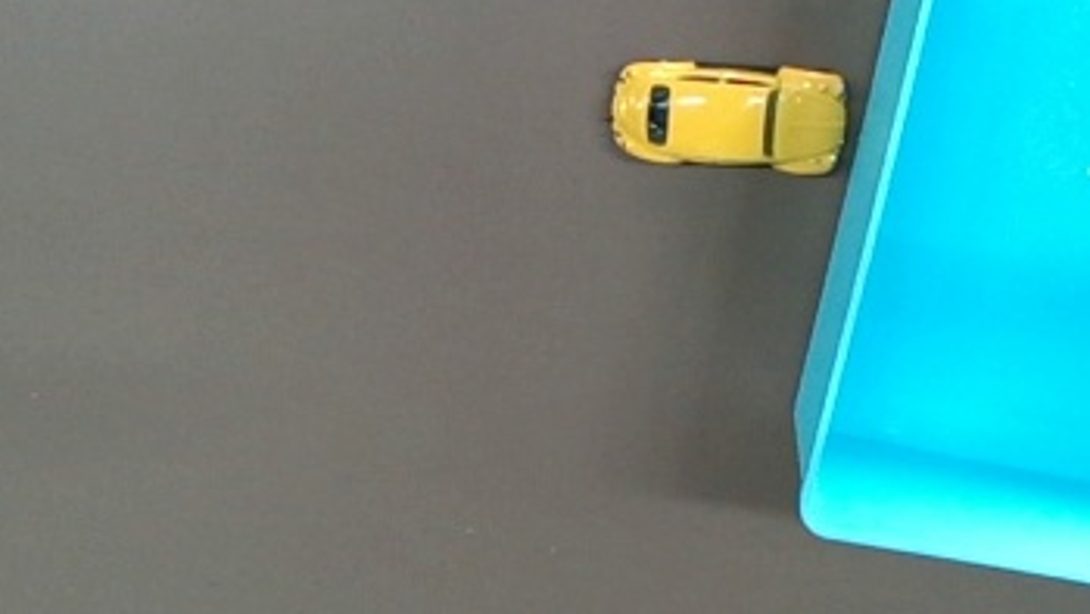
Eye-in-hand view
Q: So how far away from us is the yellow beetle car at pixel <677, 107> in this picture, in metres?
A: 0.534 m
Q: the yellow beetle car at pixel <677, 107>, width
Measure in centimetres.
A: 4.4 cm
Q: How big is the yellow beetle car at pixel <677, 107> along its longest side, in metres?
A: 0.106 m
